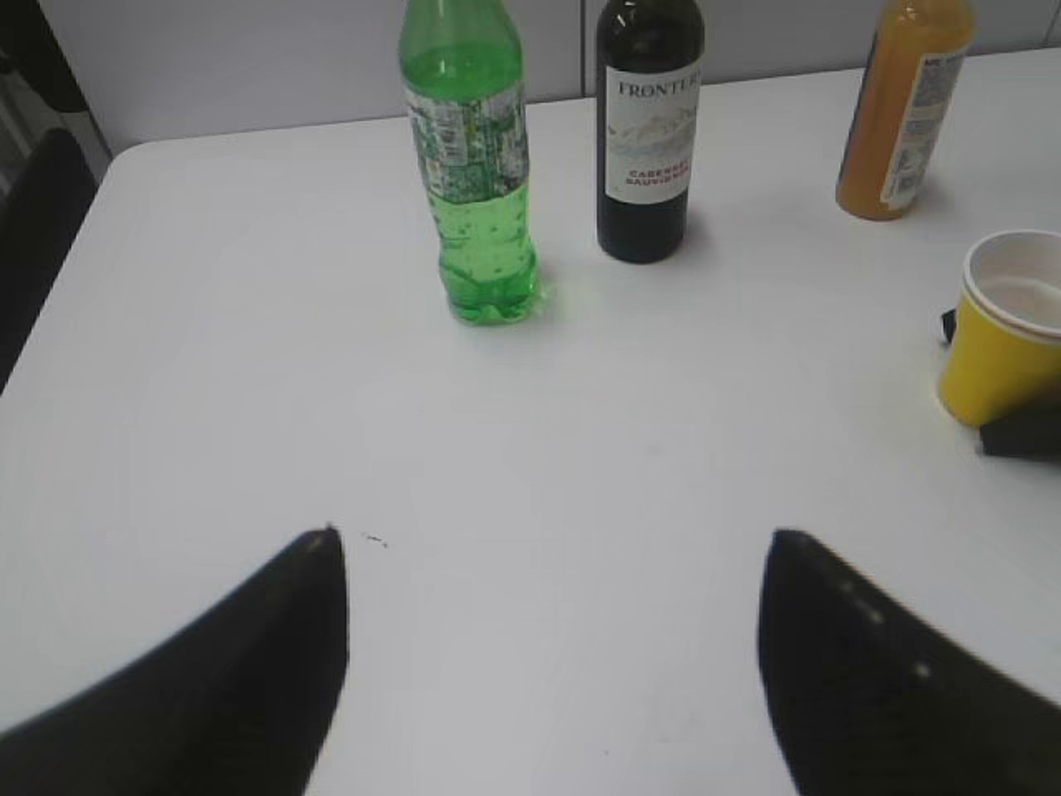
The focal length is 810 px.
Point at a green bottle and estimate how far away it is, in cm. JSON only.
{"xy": [461, 57], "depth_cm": 38.4}
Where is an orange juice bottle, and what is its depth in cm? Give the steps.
Position in the image: (922, 40)
Edges: (861, 93), (942, 116)
Apparent size = sqrt((942 - 861)**2 + (116 - 93)**2) = 84 px
Physical size ~ 4.9 cm
Distance from the camera = focal length * physical size / apparent size = 810 * 4.9 / 84 = 47.3 cm
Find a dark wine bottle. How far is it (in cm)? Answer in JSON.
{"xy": [650, 40], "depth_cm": 42.4}
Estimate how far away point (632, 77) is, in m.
0.437
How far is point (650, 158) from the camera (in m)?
0.477
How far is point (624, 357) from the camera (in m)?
0.486
